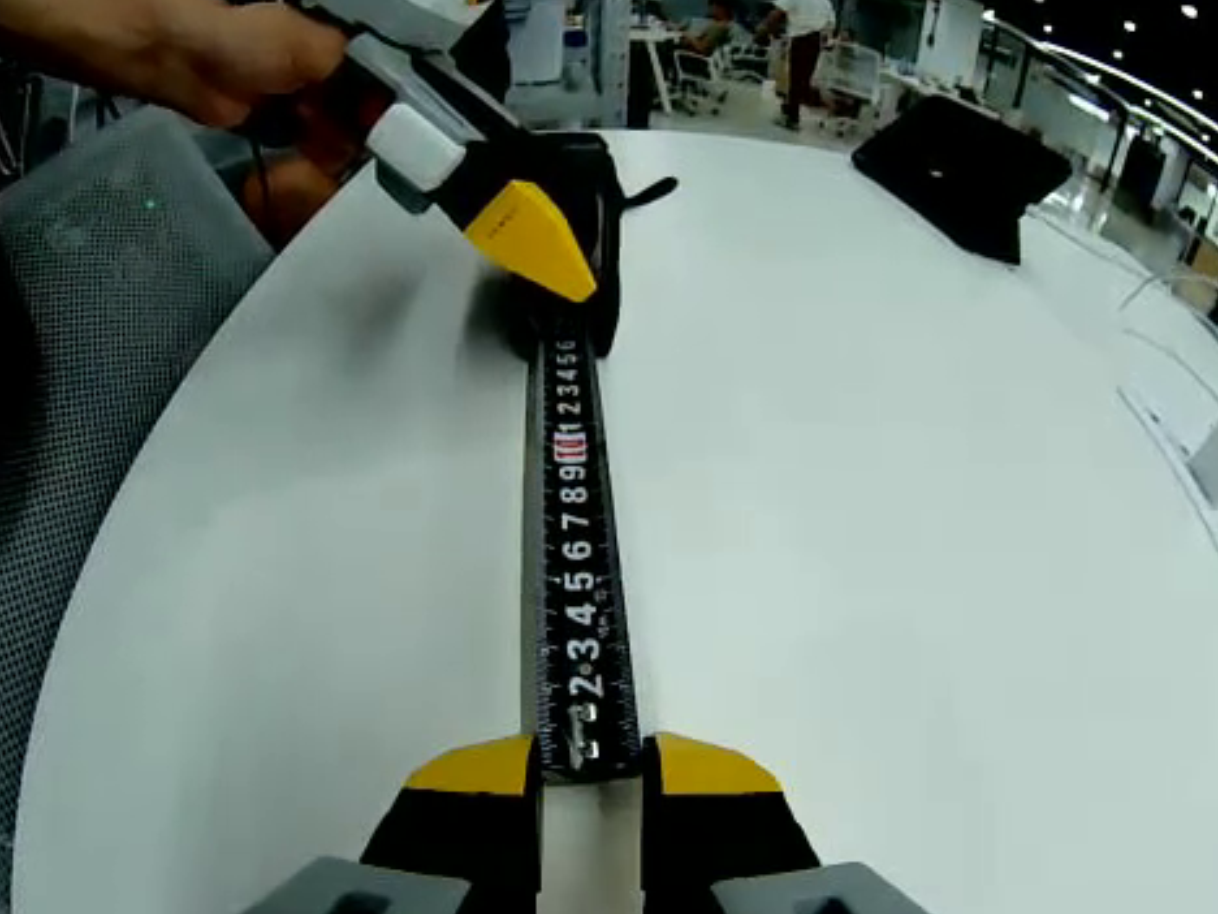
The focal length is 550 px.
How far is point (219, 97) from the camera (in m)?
0.145
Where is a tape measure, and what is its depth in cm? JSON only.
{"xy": [584, 667], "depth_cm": 12.2}
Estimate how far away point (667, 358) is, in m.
0.238
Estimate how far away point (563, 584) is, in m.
0.138
